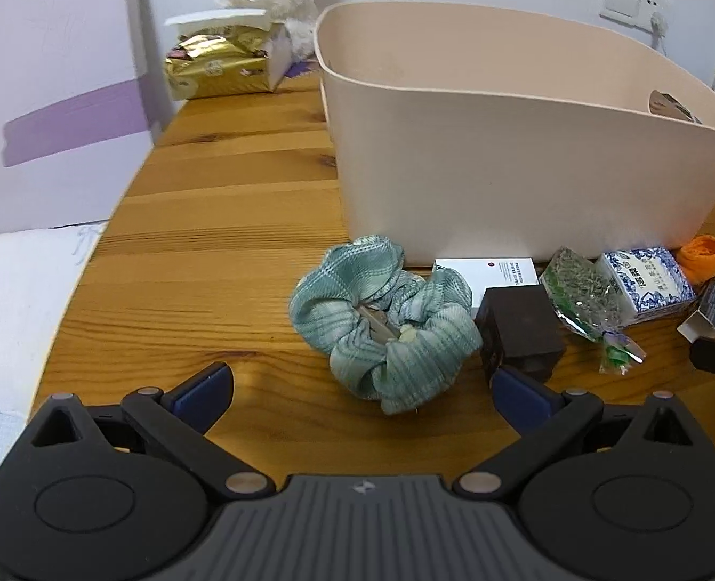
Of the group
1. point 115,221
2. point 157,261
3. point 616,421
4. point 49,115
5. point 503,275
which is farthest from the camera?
point 49,115

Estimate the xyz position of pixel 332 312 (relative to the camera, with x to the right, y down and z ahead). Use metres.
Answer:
(-0.011, 0.010, 0.179)

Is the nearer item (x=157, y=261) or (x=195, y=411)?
(x=195, y=411)

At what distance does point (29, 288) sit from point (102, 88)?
1.285ft

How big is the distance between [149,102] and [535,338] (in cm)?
64.2

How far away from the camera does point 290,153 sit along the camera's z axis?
0.318 m

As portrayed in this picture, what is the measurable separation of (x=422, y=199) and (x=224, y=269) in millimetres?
131

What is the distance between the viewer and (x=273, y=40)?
0.391 meters

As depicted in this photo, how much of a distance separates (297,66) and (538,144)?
16.36 inches

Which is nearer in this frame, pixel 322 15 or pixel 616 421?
pixel 616 421

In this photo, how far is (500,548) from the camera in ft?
0.148

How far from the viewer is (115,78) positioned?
47.1cm

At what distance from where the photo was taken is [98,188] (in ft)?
1.970

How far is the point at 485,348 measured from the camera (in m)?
0.188

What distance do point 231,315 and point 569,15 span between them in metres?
0.723

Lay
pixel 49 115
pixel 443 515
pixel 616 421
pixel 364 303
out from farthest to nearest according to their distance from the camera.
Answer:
pixel 49 115, pixel 364 303, pixel 616 421, pixel 443 515

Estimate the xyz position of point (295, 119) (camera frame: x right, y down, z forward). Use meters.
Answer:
(-0.061, -0.166, 0.360)

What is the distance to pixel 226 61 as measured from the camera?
1.236ft

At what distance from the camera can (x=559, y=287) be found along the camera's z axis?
0.606 feet

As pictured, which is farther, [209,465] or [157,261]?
[157,261]

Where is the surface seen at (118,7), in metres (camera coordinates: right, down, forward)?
(-0.362, -0.415, 0.398)

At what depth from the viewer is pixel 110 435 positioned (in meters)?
0.084

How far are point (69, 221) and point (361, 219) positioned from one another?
2.418ft
